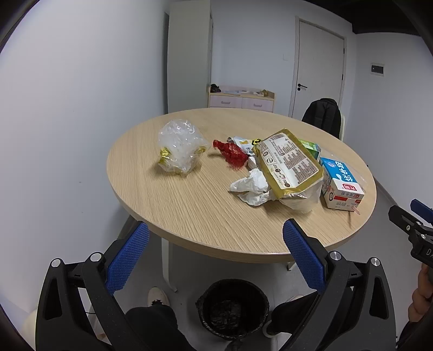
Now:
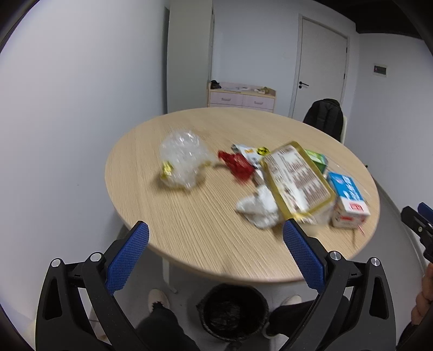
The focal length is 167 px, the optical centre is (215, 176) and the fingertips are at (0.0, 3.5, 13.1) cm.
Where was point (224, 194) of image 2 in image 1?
[218, 178]
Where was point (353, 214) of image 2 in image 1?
[346, 193]
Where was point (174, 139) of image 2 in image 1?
[171, 127]
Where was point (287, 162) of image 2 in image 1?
[278, 147]
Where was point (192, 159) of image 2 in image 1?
[187, 144]
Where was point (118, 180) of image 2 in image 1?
[119, 169]
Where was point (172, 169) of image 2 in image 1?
[169, 153]
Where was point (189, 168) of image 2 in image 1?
[185, 154]
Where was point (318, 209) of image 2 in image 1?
[307, 184]
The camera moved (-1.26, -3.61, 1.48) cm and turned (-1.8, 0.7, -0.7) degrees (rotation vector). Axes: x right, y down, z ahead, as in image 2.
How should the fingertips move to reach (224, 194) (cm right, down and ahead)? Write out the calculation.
Match in image 1: (218, 178)
Lens distortion: small
With the camera's turn undone = (218, 178) rotated by (1.8, -0.7, 0.7) degrees = (216, 173)
Disparity in y = 173 − 194 = -21 px
Pixels from centre = 173 − 176 = -3 px
Depth = (focal length × move down − pixels from centre × move ahead) / disparity = (167 × (-3.61) − (-3) × 1.48) / (-21) = (-602.87 − (-4.44)) / (-21) = -598.43 / (-21) = 28.5 cm
Right of the camera = (x − centre x) × depth / focal length = (224 − 215) × 28.5 / 167 = 1.5 cm
Down from the camera = (y − centre y) × depth / focal length = (194 − 176) × 28.5 / 167 = 3.1 cm
From the fingertips = (right, down, depth) − fingertips = (1.5, 3.1, 28.5) − (0.0, 3.5, 13.1) = (1.5, -0.4, 15.4) cm
Between the fingers? no
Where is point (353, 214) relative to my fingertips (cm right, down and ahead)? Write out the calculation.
Match in image 1: (346, 193)
Lens distortion: too large to triangulate
Depth ≈ 19.1 cm
Right of the camera ≈ 21.9 cm
Down from the camera ≈ 6.0 cm
From the fingertips = (right, down, depth) − fingertips = (21.9, 6.0, 19.1) − (0.0, 3.5, 13.1) = (21.9, 2.5, 6.0) cm
Between the fingers? no
